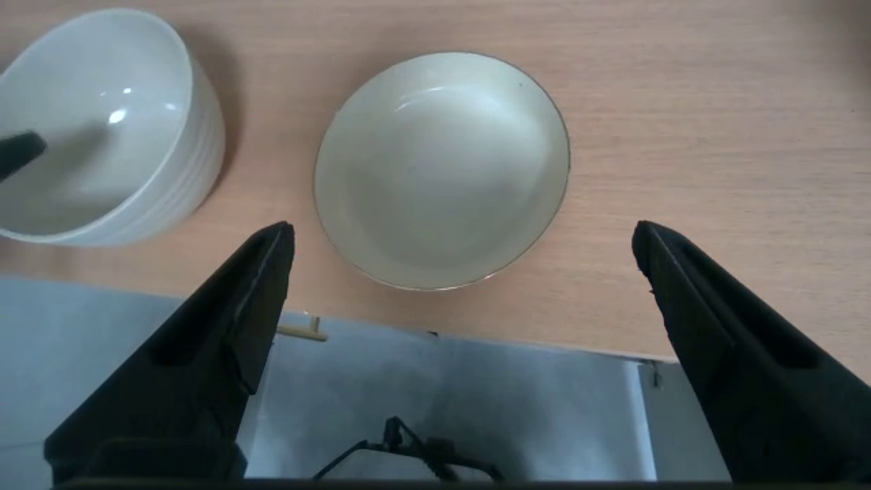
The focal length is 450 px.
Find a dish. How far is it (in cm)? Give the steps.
Position in the image: (442, 170)
Edge pixels: (315, 171), (569, 171)
Size in pixels = 569 - 315 = 254 px
True size ≈ 14.2 cm
Depth = focal length × true size / size in pixels = 450 × 14.2 / 254 = 25.2 cm
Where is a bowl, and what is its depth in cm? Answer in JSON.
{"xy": [95, 129], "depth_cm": 30.3}
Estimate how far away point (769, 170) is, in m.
0.21
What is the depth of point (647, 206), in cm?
21.7
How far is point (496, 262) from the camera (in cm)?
21.8
